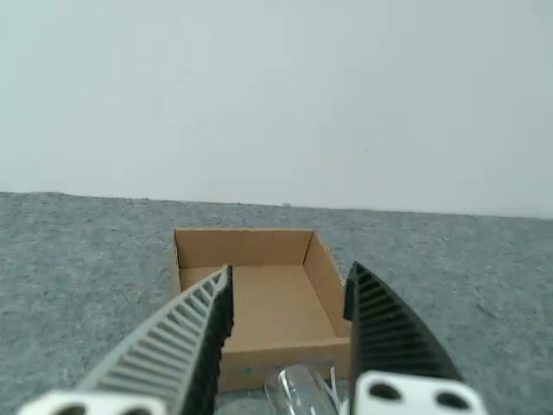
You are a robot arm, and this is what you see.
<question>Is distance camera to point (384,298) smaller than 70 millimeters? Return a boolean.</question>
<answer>False</answer>
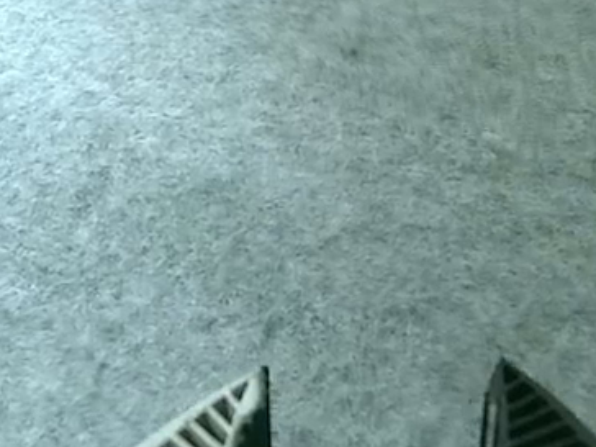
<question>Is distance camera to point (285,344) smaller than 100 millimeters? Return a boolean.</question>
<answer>False</answer>
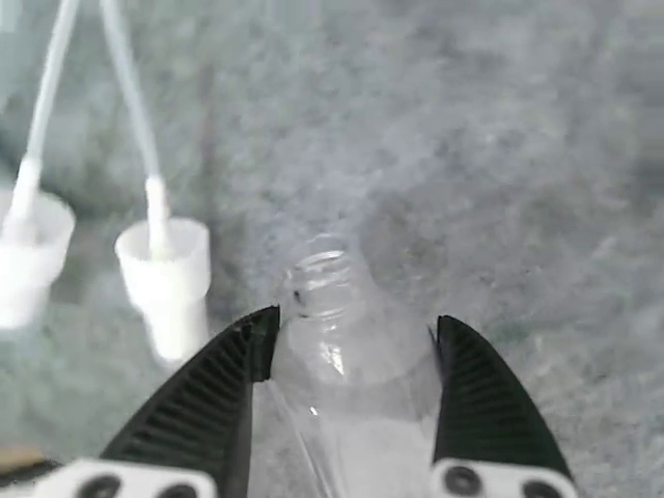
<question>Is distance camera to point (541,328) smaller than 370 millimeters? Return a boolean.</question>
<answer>True</answer>
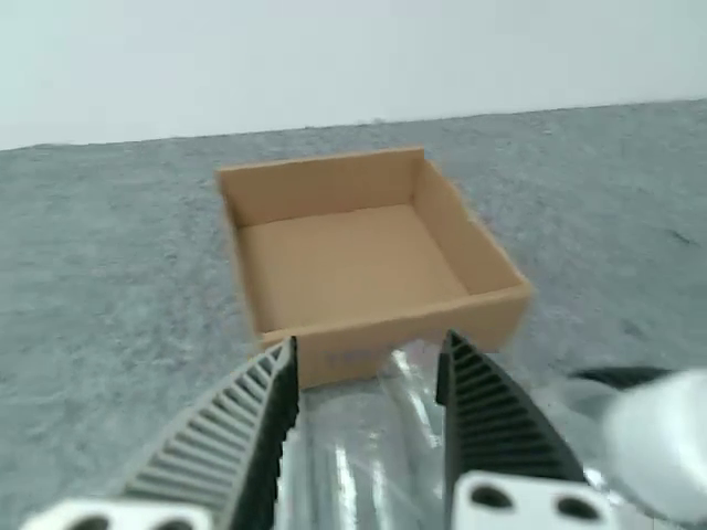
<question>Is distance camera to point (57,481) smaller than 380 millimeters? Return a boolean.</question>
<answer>True</answer>
